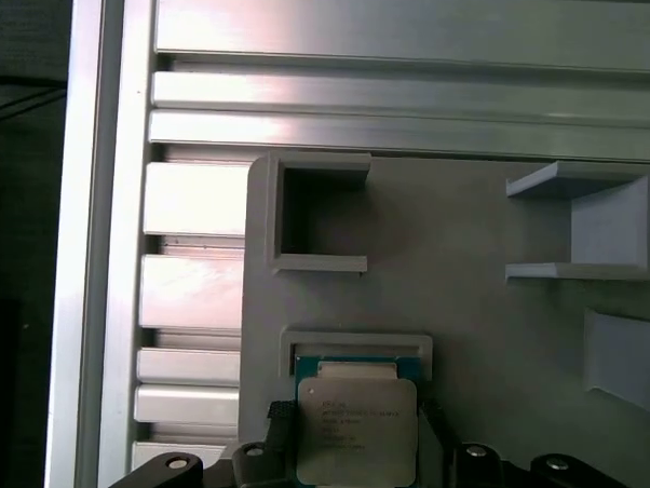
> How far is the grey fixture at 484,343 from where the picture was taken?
About 0.173 m from the camera.
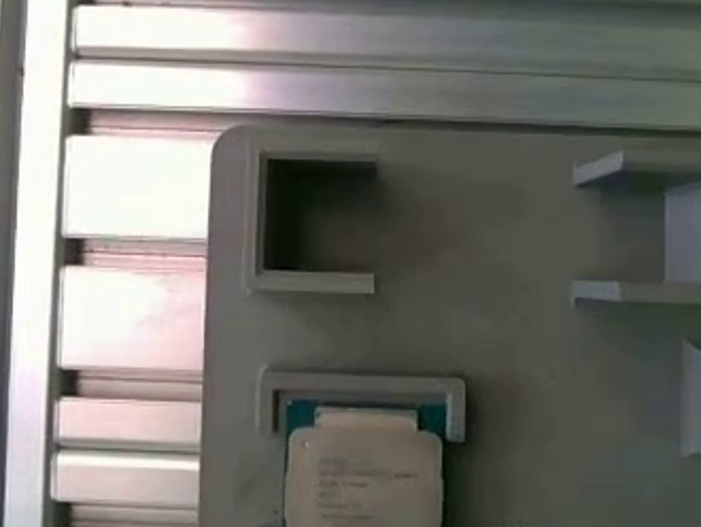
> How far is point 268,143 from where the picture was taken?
About 0.211 m from the camera.
